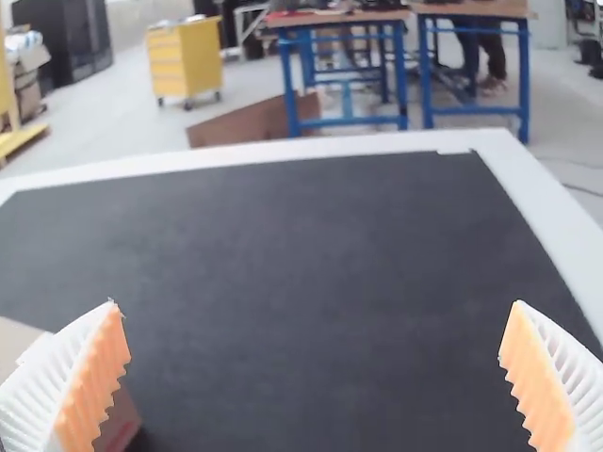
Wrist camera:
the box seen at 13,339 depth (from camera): 371 mm
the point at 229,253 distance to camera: 667 mm
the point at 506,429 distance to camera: 363 mm
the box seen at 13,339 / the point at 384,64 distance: 4053 mm
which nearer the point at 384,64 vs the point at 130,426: the point at 130,426
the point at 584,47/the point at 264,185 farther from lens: the point at 584,47
